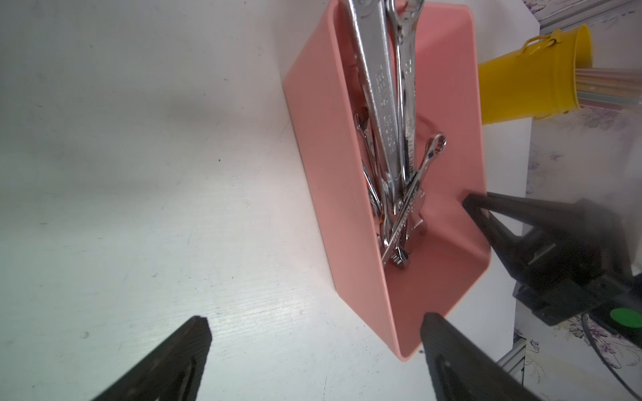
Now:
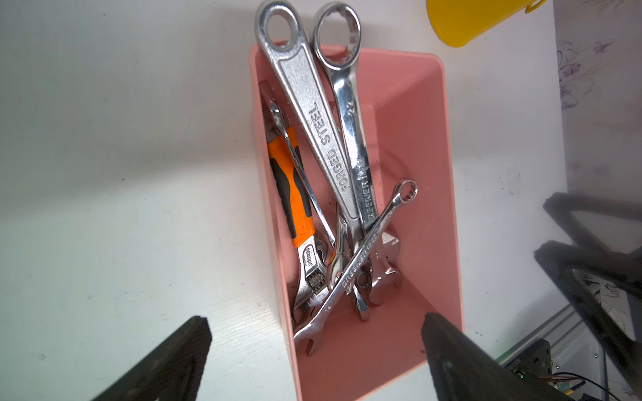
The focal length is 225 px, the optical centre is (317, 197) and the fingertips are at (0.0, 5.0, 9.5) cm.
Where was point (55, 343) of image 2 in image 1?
[103, 318]
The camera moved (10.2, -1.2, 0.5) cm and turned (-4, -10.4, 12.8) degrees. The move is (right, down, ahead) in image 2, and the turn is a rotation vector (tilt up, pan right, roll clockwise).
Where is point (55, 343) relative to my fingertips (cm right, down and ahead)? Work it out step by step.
Same point in image 1: (103, 318)
Lens distortion: small
With the camera's turn undone = (103, 318) rotated by (4, 10.4, -12.8) degrees = (199, 318)
Disparity in x = 199 - 55 = 144 px
Pixels from centre = 199 - 317 = -118 px
Depth = (focal length * move right - pixels from centre * move ahead) / disparity = (225 * 10.2 - (-118) * 0.5) / 144 = (2295 - (-59)) / 144 = 2354 / 144 = 16.3 cm
Right of the camera ≈ -19.1 cm
Down from the camera ≈ 9.9 cm
From the fingertips = (right, down, depth) - fingertips = (-19.1, 9.9, 16.3) - (0.0, 5.0, 9.5) = (-19.1, 4.9, 6.8) cm
Is that point where the fingertips would close? no
